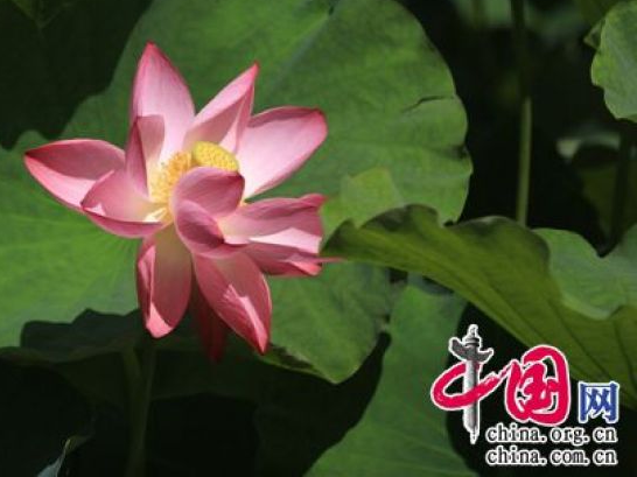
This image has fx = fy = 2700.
> How much is the width of the pink lotus flower?
20 centimeters.
> whats closer to the camera the pink lotus flower or the leaf stem at (523,85)
The pink lotus flower.
> Give the 3D distance separating the pink lotus flower at (198,198) and the leaf stem at (523,85).
45 centimeters.
> Please report the distance between the lens and the large lotus leaf at (76,83).
212 centimeters.
